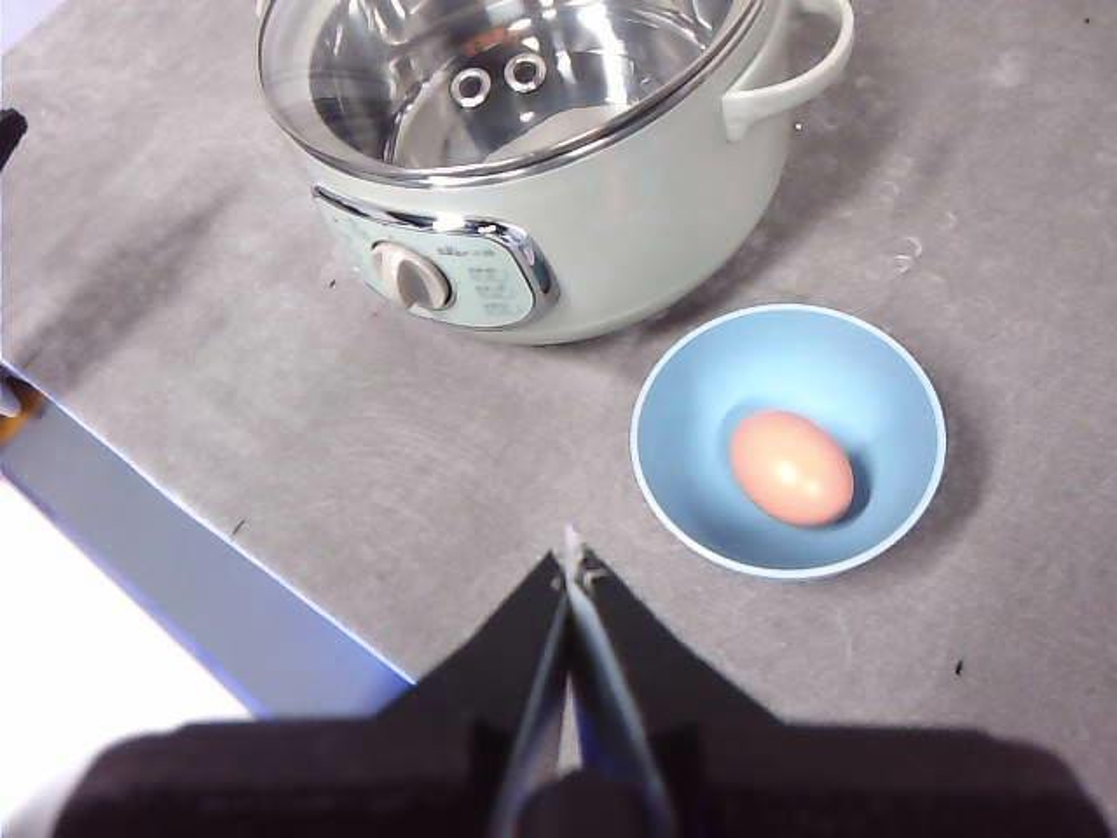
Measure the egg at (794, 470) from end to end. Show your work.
Real size ≈ 5.6 cm
Endpoints: (736, 432), (849, 507)
Size in the image = √((849 - 736)² + (507 - 432)²) = 136 px
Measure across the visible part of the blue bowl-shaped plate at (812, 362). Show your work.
Real size ≈ 12.0 cm
Endpoints: (635, 415), (943, 467)
Size in the image = √((943 - 635)² + (467 - 415)²) = 312 px
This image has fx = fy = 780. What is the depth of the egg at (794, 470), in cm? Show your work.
Depth = focal length · real size / size in the image = 780 · 5.6 / 136 = 32.1 cm
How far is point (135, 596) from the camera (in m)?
0.423
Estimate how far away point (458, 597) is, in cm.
37.1
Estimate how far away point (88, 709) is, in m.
0.400
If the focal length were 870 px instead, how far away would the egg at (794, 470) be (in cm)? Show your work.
Depth = focal length · real size / size in the image = 870 · 5.6 / 136 = 35.8 cm
